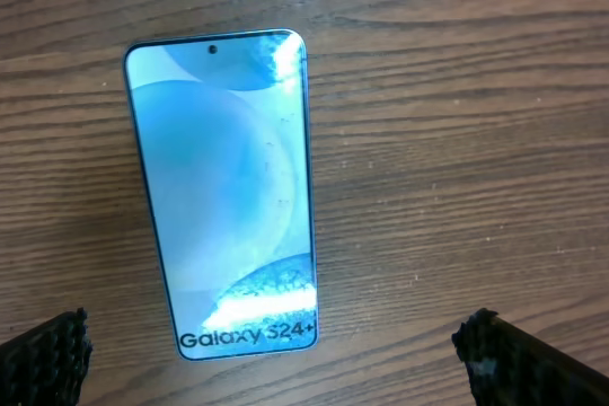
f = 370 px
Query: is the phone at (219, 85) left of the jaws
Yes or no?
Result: Yes
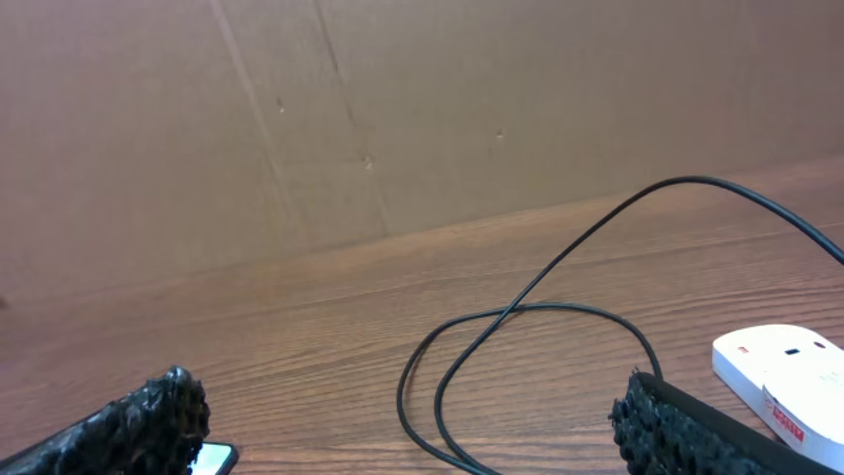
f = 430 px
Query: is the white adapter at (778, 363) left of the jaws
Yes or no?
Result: No
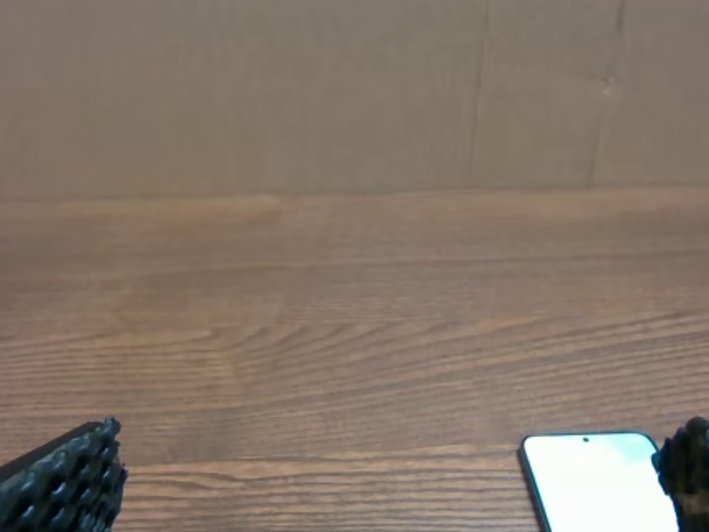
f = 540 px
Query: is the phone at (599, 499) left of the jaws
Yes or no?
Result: No
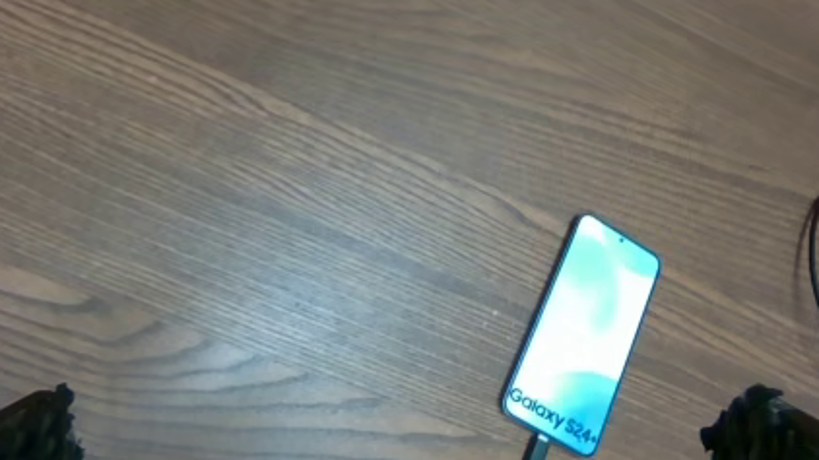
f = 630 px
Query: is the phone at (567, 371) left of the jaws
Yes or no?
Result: No
